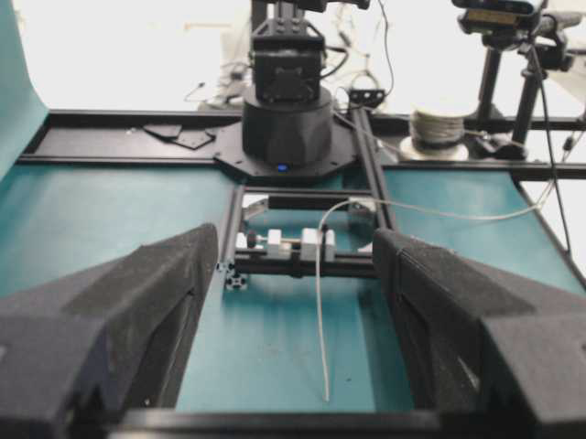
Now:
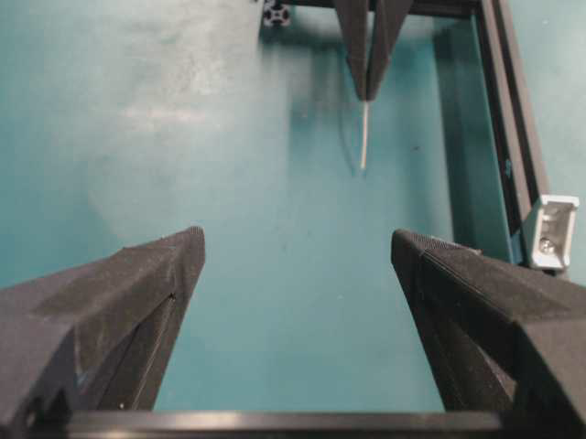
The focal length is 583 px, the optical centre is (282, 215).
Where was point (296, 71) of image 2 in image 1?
[252, 323]
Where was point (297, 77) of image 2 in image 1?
[253, 327]
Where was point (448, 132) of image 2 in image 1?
[373, 365]
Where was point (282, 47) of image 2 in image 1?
[241, 305]
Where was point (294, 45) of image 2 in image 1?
[250, 303]
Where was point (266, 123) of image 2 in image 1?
[229, 364]
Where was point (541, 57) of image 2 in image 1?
hidden
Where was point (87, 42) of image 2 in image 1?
hidden
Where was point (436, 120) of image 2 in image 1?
[363, 356]
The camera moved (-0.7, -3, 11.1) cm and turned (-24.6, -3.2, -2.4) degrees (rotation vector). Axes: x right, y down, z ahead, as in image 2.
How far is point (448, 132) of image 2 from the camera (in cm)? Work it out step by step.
Match in image 1: (373, 365)
Lens distortion: small
Without the rotation = (373, 365) rotated by (24.6, 3.2, 2.4) degrees = (404, 115)
Disparity in x = 404 - 448 = -44 px
Pixels from centre = 404 - 282 = 122 px
Depth = (focal length × move right - pixels from centre × move ahead) / disparity = (583 × (-0.7) - 122 × 11.1) / (-44) = (-408.1 - 1354.2) / (-44) = -1762.3 / (-44) = 40.1 cm
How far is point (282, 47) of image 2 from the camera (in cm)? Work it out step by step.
Match in image 1: (241, 305)
Lens distortion: small
Without the rotation = (241, 305) rotated by (24.6, 3.2, 2.4) degrees = (275, 49)
Disparity in x = 275 - 282 = -7 px, too small to triangulate
Estimated depth ≈ 44.0 cm
